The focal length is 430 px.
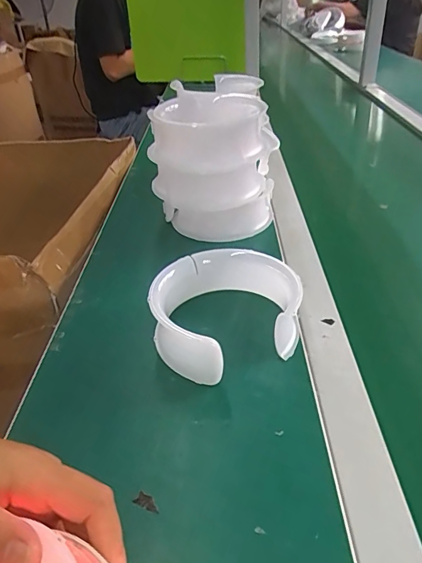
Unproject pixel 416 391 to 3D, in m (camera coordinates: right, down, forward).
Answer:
(0.174, 0.093, 0.368)

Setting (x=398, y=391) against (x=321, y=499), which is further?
(x=398, y=391)

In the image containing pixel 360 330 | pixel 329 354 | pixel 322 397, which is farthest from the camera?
pixel 360 330

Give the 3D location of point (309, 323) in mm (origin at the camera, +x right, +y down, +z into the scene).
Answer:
(98, 42, 428)

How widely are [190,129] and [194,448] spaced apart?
34.6cm

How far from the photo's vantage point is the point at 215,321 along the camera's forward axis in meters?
0.443

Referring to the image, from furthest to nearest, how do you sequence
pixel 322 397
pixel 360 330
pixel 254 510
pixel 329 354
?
pixel 360 330 → pixel 329 354 → pixel 322 397 → pixel 254 510

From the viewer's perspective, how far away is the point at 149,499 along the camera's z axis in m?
0.294

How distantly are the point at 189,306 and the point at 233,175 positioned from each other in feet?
0.578

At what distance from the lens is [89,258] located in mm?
570

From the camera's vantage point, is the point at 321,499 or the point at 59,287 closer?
the point at 321,499

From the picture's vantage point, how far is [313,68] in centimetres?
240.1

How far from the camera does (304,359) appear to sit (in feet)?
1.300

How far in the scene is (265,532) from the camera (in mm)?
273

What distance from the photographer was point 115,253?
0.594 metres

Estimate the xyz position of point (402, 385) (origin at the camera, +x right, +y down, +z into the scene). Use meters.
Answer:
(0.166, 0.090, 0.377)

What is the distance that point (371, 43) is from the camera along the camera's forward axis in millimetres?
1455

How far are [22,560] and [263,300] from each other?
0.331 metres

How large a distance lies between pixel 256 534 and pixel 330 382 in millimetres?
143

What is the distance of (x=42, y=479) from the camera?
22.0 centimetres

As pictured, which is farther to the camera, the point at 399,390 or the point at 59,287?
the point at 59,287

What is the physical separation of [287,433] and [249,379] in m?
0.060

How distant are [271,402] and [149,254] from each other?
0.317 meters
